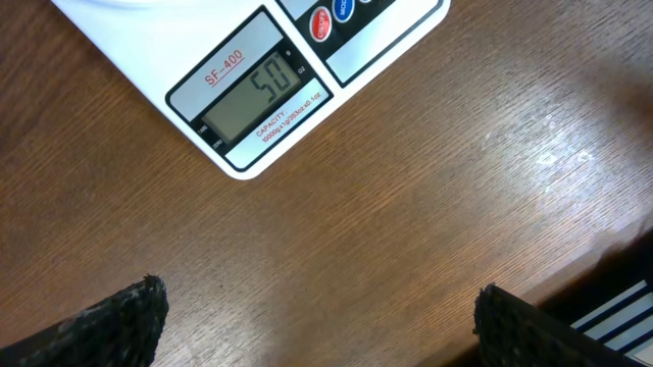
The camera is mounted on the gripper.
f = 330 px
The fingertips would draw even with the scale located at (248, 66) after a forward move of 10 cm.
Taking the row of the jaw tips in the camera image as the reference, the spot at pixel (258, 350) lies below it.
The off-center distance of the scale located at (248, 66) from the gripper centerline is 4 cm left.
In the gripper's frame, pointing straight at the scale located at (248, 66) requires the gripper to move up.
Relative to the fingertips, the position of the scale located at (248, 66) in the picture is higher.
